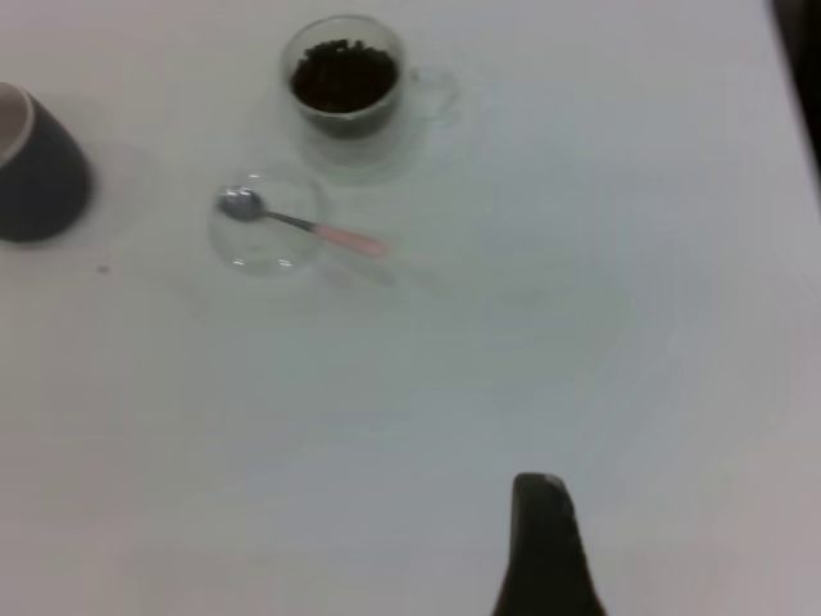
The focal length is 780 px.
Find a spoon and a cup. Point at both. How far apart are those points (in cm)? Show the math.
Spoon: at (240, 204), depth ≈ 57.6 cm
Cup: at (44, 170), depth ≈ 52.8 cm
Offset across the image ≈ 12.2 cm
Depth offset = 57.6 - 52.8 = 4.8 cm
Distance = sqrt(offset across the image^2 + depth offset^2) = sqrt(12.2^2 + 4.8^2) = 13.1 cm
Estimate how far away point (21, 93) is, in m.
0.52
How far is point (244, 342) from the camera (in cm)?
53.6
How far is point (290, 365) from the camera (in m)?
0.53
